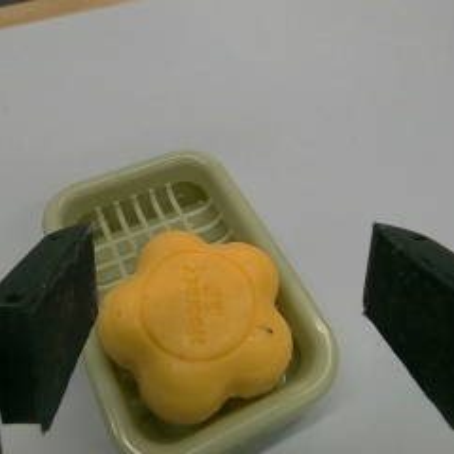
Planning a pinch grasp: is the yellow flower-shaped soap bar narrower than the 5 inches finger gap?
(1) Yes
(2) No

(1)

which of the yellow flower-shaped soap bar and the pale green soap dish does the camera see from farther away
(1) the yellow flower-shaped soap bar
(2) the pale green soap dish

(2)

